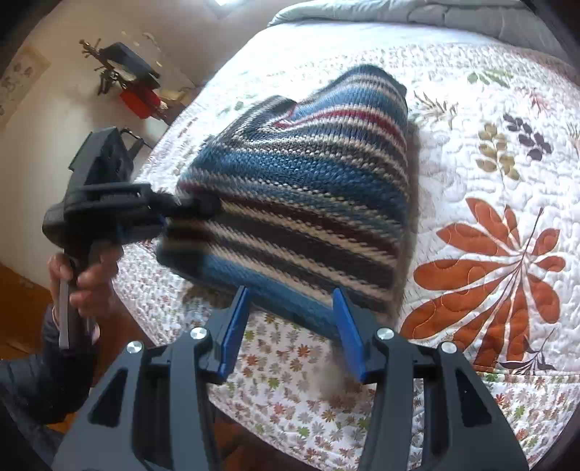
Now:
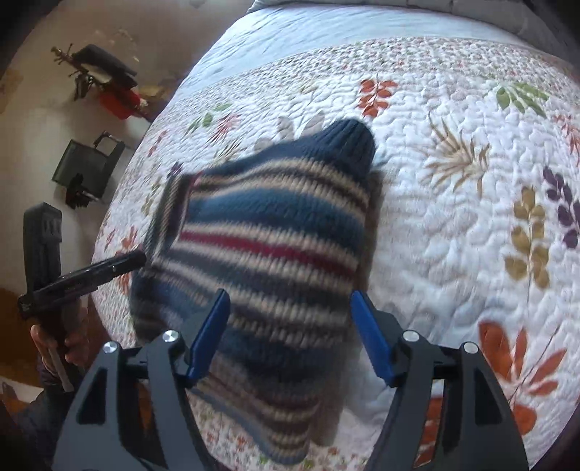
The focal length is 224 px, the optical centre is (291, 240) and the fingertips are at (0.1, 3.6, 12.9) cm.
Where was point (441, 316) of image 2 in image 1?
[433, 193]
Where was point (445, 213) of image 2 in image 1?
[425, 136]
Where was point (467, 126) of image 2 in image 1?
[442, 94]
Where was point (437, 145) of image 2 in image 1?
[418, 105]
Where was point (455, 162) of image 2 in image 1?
[432, 112]
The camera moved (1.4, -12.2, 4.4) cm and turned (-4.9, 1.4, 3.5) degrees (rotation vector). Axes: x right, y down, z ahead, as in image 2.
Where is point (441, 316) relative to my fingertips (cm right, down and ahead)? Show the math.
Same point in image 1: (433, 193)
Lens distortion: too large to triangulate
Depth ~ 13.2 cm
Right of the camera ~ 11.1 cm
Down from the camera ~ 5.6 cm
Offset = (right, down, depth) - fingertips = (11.1, 5.6, 13.2) - (0.1, 3.6, 12.9) = (11.0, 2.0, 0.3) cm
Between the fingers? no
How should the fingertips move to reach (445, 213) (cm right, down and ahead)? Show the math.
Same point in image 1: (425, 136)
Lens distortion: too large to triangulate
Depth ~ 15.1 cm
Right of the camera ~ 12.6 cm
Down from the camera ~ -2.2 cm
Offset = (right, down, depth) - fingertips = (12.6, -2.2, 15.1) - (0.1, 3.6, 12.9) = (12.5, -5.8, 2.2) cm
Between the fingers? no
